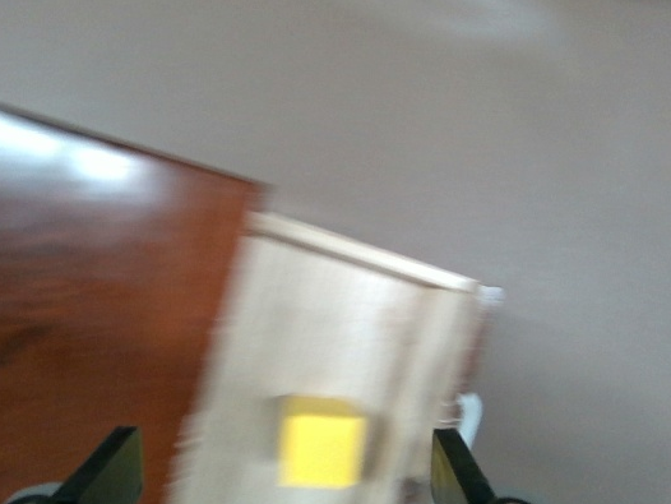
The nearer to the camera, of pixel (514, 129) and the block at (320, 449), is the block at (320, 449).
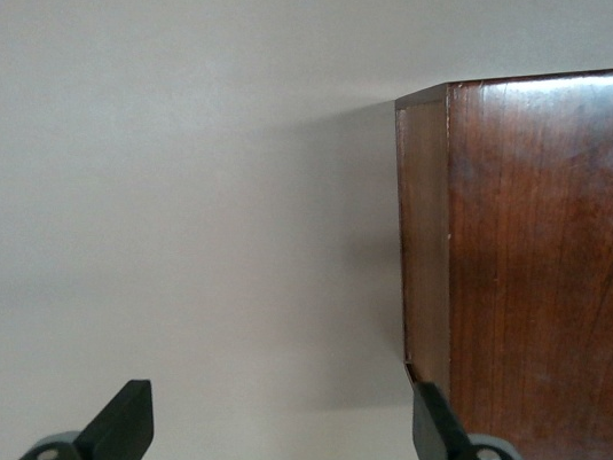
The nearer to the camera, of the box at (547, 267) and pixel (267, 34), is the box at (547, 267).
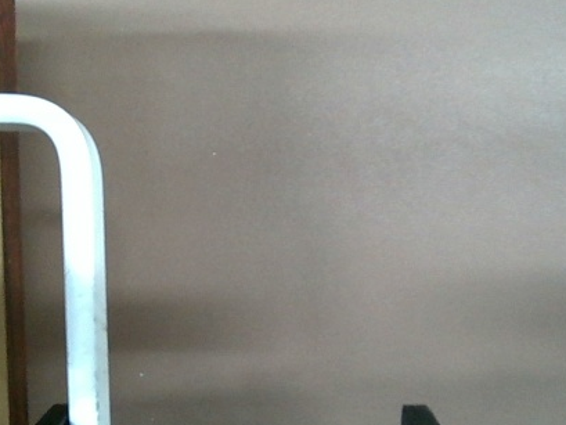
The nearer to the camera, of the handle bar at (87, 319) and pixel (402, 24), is the handle bar at (87, 319).
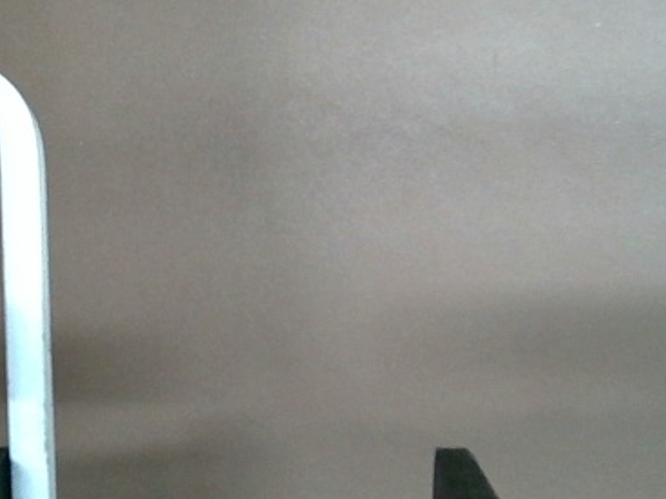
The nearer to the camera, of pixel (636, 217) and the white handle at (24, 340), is the white handle at (24, 340).
